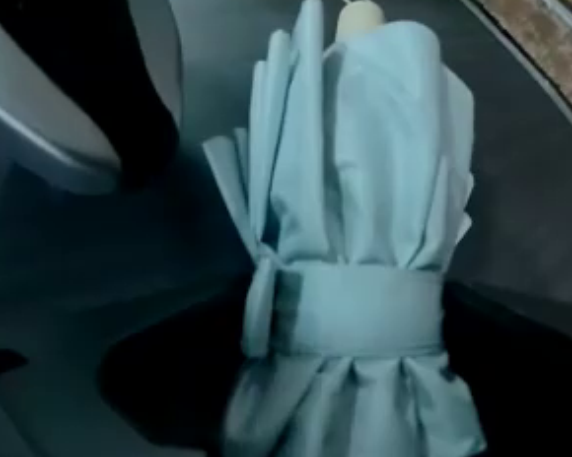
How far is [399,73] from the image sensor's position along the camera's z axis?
0.258 ft

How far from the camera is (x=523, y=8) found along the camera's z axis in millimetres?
150

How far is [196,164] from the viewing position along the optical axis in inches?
6.08

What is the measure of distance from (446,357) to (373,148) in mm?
64

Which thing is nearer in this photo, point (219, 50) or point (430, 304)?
point (430, 304)

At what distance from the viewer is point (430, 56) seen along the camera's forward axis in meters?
0.077

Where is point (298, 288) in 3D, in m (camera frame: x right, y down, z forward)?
(0.003, 0.016, 0.082)

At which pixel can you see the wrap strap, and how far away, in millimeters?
(350, 312), 75 millimeters

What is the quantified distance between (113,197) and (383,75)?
142 millimetres

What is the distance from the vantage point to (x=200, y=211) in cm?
14.8

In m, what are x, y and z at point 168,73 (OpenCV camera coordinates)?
(-0.040, -0.047, 0.087)

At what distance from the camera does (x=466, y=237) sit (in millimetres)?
142

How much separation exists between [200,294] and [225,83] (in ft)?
0.454

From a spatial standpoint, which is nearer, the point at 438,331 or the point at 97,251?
the point at 438,331

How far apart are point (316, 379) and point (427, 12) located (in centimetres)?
27.7

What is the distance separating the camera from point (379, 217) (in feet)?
0.256

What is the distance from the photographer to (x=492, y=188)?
0.149 metres

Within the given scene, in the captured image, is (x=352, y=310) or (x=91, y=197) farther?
(x=91, y=197)
